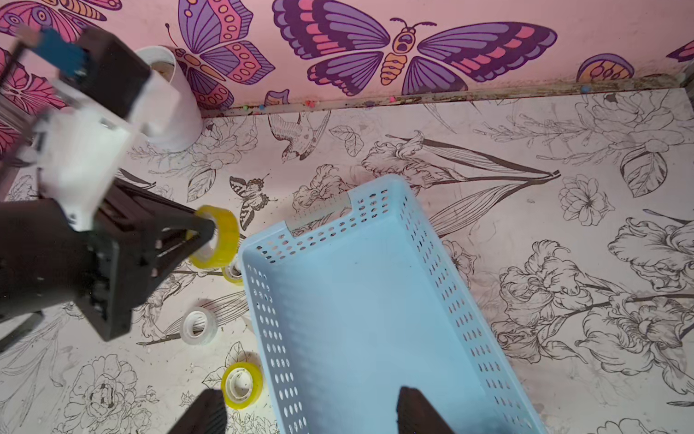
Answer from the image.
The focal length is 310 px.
Do you think the surface at (631, 82) or the surface at (553, 10) is closer to the camera? surface at (553, 10)
Distance of the surface at (167, 355) from the lens in cm? 39.1
How far is the surface at (281, 189) from where the picture was taken in cm? 47.7
What's the depth of the surface at (573, 292) in this frame in cm? 38.3
What's the depth to the surface at (7, 402) in cm? 38.1
Report the point-to-point distance between the surface at (161, 264) and the surface at (553, 10). (Unit: cm) 51.9
Does the surface at (161, 264) sit beyond the 7.6 cm mark from the camera? Answer yes or no. yes
